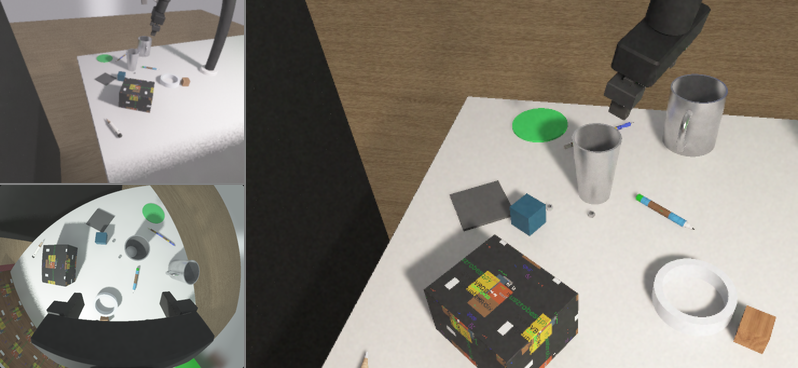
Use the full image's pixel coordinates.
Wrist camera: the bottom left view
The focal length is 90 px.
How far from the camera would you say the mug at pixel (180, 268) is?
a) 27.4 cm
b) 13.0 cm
a
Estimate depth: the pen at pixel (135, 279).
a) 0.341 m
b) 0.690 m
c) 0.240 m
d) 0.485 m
a
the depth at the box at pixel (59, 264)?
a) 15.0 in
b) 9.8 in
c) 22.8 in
b
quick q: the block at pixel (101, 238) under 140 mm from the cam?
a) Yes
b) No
b
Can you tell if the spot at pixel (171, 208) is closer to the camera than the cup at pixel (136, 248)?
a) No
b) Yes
a
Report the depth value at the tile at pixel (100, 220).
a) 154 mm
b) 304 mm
b
